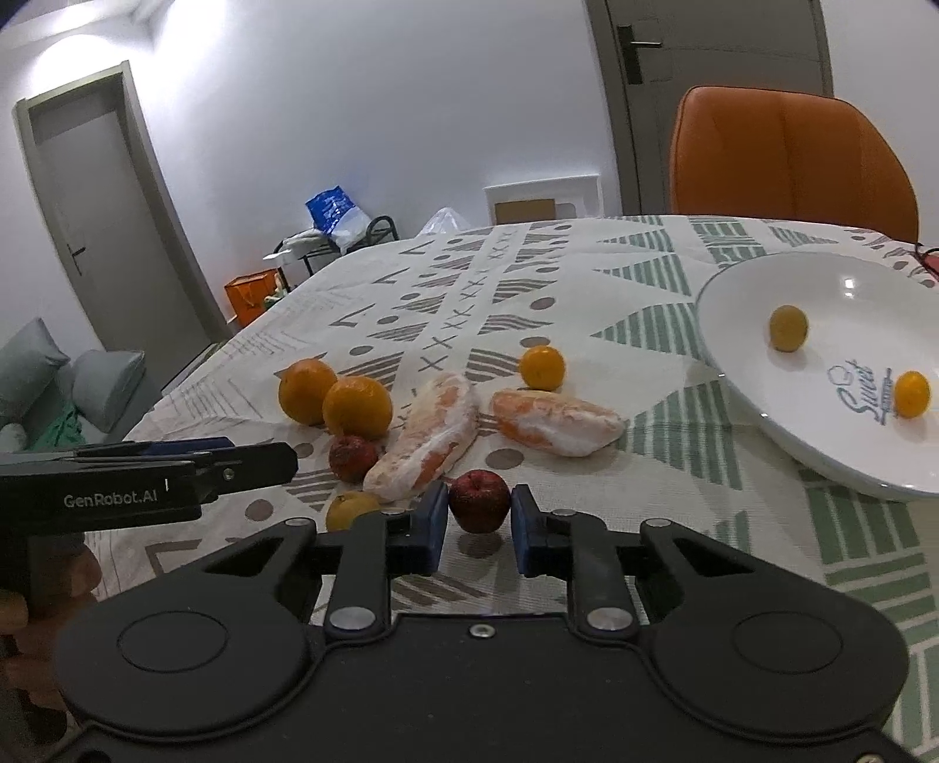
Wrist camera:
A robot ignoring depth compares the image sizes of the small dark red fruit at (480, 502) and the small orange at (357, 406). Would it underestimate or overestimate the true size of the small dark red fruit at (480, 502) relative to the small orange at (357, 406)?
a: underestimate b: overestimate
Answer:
b
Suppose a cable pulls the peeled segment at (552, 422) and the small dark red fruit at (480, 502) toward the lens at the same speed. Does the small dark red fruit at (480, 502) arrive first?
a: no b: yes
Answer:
b
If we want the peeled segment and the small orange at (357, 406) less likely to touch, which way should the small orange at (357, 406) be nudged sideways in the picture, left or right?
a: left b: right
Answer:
a
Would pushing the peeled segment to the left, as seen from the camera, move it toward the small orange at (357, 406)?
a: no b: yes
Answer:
b
